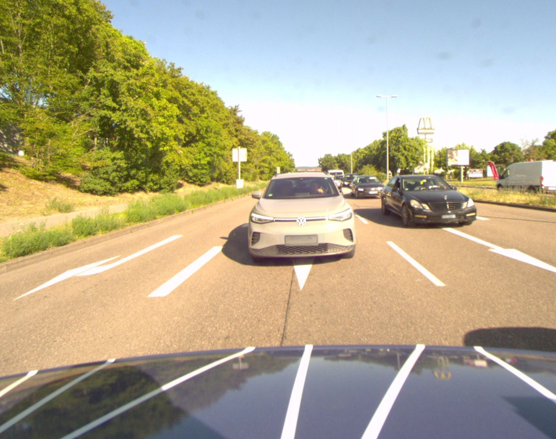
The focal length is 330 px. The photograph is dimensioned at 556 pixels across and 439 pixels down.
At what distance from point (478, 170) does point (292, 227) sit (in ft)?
227

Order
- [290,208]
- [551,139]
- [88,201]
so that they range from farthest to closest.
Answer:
[551,139], [88,201], [290,208]

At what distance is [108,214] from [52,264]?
5184 millimetres

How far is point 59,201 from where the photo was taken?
599 inches

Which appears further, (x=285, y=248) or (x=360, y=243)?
(x=360, y=243)

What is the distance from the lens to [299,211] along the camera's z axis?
5.78 meters

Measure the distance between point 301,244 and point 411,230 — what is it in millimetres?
5277

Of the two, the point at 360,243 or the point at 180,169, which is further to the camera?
the point at 180,169

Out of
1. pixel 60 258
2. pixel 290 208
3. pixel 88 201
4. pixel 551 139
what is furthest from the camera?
pixel 551 139

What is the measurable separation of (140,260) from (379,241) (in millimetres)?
5460

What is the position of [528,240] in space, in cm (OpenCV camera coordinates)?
(587, 50, 727)

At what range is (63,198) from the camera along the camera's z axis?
15874 mm

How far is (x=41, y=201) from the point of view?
1455cm

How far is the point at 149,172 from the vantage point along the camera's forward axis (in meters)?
22.5

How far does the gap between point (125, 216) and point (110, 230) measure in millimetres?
3485

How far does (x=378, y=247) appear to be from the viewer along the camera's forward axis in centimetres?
731

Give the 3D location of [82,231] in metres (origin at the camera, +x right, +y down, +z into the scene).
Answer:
(-4.72, 0.23, 8.70)

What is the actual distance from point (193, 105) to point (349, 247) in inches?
1112

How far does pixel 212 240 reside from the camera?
367 inches

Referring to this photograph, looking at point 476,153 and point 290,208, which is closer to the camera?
point 290,208

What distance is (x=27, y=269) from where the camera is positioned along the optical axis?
6983 millimetres

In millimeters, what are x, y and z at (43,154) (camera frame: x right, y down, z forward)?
(-10855, -3123, 16360)

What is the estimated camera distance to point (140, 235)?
1072 centimetres
